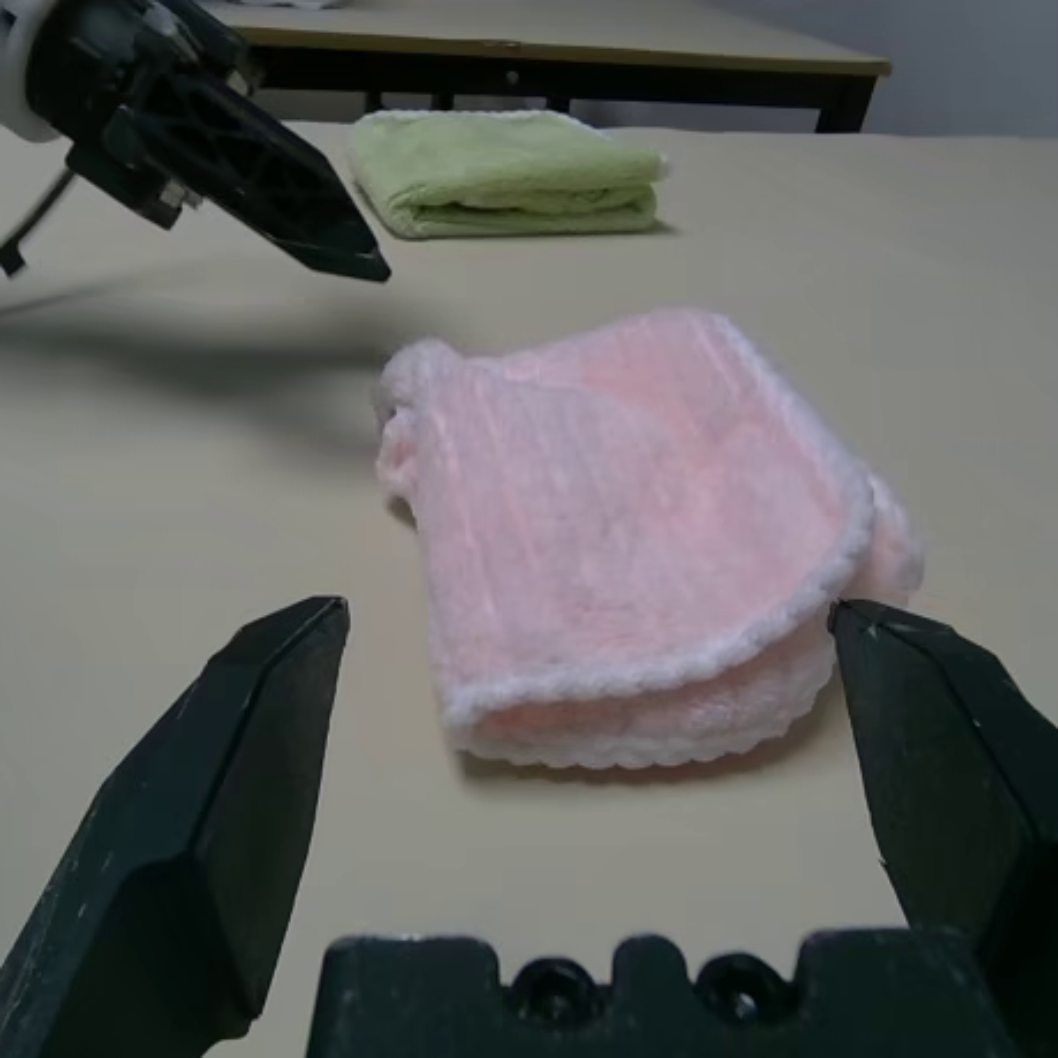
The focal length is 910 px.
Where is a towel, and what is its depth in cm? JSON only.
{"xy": [632, 540], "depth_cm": 24.6}
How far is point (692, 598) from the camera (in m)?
0.232
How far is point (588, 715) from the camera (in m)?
0.215
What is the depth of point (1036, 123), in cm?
139.7
